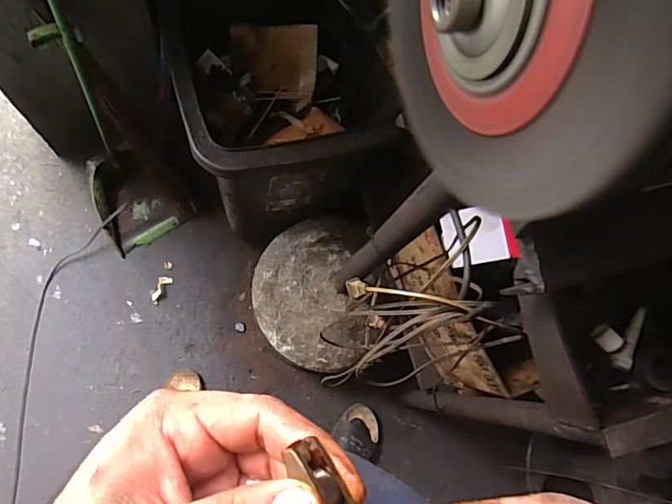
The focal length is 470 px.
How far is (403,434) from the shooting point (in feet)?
4.378

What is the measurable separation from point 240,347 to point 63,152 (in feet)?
2.646

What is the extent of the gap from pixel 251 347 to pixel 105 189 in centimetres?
62.5

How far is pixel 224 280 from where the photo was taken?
1.333 metres

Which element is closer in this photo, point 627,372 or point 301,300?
point 627,372

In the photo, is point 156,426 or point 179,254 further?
point 179,254

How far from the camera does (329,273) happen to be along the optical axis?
1.077 metres

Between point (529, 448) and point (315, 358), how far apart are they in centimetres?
68.3

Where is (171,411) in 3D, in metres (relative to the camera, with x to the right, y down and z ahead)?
(-0.062, 0.060, 0.165)

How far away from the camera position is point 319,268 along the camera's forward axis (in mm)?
1090

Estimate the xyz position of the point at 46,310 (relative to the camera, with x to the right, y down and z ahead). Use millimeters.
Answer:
(-852, 171, 1269)

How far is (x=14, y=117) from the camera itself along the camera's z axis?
1457 millimetres

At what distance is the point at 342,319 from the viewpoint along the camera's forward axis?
1.102m

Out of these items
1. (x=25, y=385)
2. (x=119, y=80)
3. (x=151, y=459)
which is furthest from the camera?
(x=25, y=385)

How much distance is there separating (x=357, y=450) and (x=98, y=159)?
3.526ft

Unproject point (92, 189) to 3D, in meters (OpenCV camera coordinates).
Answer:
(-0.698, -0.176, 1.281)

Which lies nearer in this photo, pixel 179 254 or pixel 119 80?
pixel 119 80

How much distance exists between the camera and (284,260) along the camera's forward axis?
1.139 metres

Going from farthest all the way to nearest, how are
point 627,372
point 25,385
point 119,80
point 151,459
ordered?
1. point 25,385
2. point 119,80
3. point 627,372
4. point 151,459

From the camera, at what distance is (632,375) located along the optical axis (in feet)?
1.190

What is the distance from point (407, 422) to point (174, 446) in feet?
4.194

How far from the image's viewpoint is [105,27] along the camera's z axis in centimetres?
92.7

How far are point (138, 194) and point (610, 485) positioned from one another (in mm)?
1503
